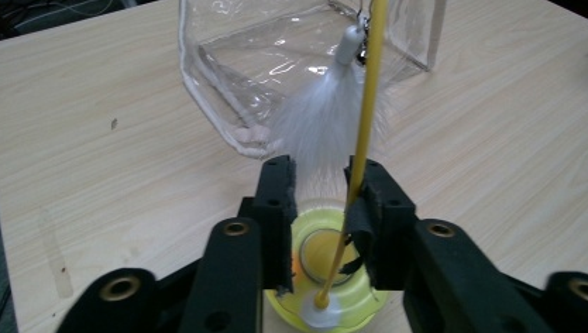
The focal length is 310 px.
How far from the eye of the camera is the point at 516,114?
14.17 inches

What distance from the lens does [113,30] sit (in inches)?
16.45

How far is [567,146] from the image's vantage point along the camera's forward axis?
0.338 meters

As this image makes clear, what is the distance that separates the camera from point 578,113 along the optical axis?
1.219 ft

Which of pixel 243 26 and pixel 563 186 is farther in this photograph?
pixel 243 26

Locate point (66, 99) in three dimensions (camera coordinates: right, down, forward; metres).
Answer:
(-0.254, -0.075, 0.339)

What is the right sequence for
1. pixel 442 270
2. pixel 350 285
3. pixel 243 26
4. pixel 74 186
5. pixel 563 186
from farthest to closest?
pixel 243 26 → pixel 563 186 → pixel 74 186 → pixel 350 285 → pixel 442 270

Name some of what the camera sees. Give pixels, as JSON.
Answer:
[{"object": "thin yellow rod", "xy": [368, 88]}]

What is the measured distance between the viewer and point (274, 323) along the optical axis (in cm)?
22.4

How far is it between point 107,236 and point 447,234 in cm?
26.9

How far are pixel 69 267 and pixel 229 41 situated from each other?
1.031 ft

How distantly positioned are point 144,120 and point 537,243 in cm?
40.0

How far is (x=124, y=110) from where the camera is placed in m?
0.334

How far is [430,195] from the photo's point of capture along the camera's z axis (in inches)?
11.49

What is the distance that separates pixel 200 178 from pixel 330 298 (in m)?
0.169

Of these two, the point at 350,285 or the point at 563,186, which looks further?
the point at 563,186

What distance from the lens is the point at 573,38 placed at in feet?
1.525

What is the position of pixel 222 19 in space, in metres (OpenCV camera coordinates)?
(-0.105, -0.215, 0.445)
